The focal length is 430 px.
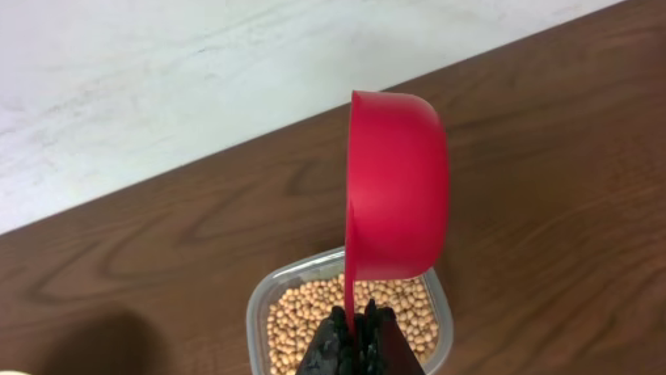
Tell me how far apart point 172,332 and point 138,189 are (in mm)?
201

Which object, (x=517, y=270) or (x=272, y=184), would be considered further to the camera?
(x=272, y=184)

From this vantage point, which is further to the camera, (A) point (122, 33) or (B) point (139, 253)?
(B) point (139, 253)

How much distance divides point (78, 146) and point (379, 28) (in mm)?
360

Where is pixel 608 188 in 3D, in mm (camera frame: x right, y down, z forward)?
(270, 1, 404)

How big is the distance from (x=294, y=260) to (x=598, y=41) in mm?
436

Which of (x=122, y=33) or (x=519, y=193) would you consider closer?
(x=122, y=33)

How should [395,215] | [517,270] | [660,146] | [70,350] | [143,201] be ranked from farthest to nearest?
[143,201]
[70,350]
[660,146]
[517,270]
[395,215]

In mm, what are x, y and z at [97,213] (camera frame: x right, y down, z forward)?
(-299, 33, 549)

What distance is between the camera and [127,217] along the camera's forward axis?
533 mm

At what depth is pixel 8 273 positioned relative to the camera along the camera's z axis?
53.6 centimetres

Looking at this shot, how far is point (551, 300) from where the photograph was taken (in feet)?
1.205

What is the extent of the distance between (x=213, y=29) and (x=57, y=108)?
0.596 ft

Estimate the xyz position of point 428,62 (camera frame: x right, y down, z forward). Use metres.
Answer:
(0.116, -0.152, 0.518)

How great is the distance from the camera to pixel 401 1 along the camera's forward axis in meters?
0.442

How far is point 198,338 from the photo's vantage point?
1.415 ft

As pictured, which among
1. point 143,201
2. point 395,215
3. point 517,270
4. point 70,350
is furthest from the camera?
point 143,201

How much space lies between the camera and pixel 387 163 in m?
0.092

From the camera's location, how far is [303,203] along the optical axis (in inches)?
18.95

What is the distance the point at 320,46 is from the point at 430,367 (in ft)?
1.098

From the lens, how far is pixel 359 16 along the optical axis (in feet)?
1.455

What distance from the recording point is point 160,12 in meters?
0.390

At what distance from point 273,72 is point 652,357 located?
1.445ft
